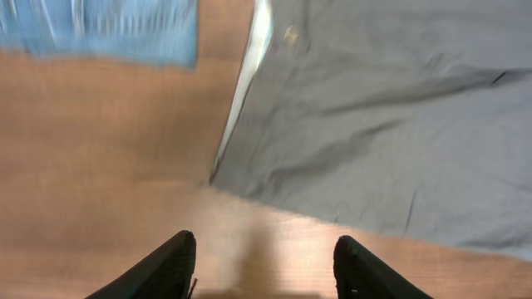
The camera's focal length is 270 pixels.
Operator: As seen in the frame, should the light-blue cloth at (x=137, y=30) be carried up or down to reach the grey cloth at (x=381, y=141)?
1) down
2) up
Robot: 1) down
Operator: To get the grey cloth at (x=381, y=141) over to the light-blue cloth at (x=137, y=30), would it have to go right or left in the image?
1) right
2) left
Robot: 2) left
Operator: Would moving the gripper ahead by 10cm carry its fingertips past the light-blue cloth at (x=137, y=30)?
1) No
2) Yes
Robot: 1) No
